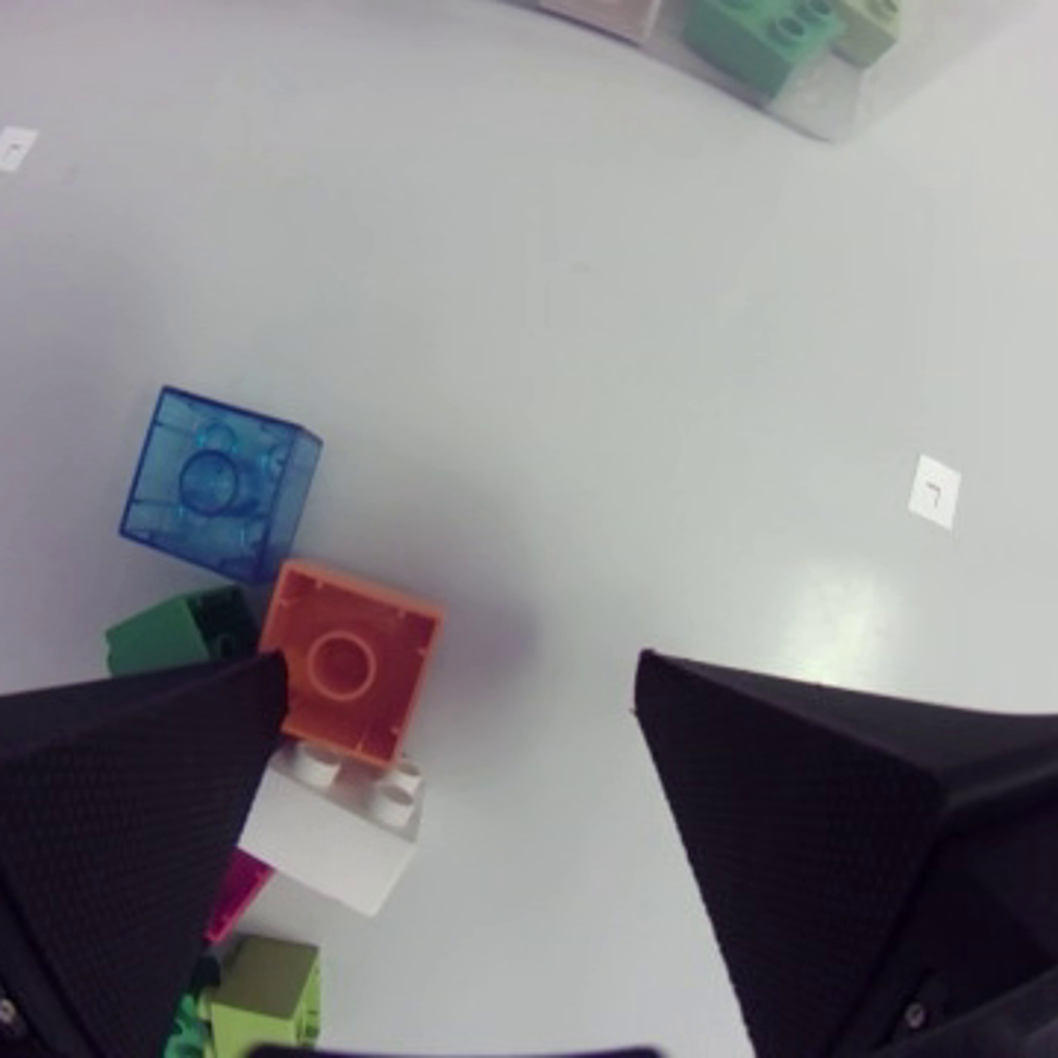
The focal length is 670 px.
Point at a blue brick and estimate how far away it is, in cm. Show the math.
Location: (224, 465)
Edge pixels: (196, 564), (243, 412)
Size in the image = √((243 − 196)² + (564 − 412)²) = 159 px
Physical size ≈ 3.1 cm
Distance = focal length × physical size / size in the image = 670 × 3.1 / 159 = 13.1 cm
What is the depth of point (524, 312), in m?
0.145
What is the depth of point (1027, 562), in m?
0.140
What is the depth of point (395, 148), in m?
0.147
